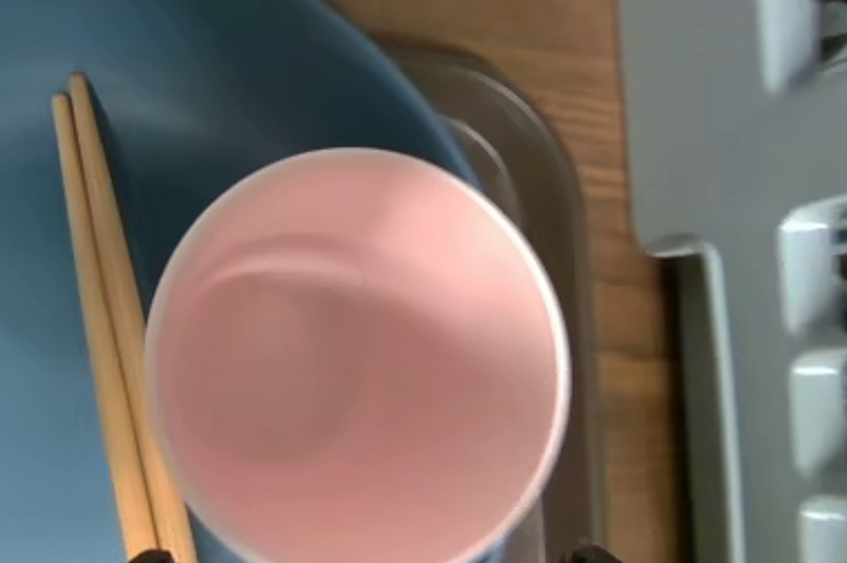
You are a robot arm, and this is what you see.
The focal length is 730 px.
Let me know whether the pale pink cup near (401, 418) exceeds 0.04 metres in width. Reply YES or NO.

YES

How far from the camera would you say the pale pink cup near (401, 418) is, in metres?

approx. 0.154 metres

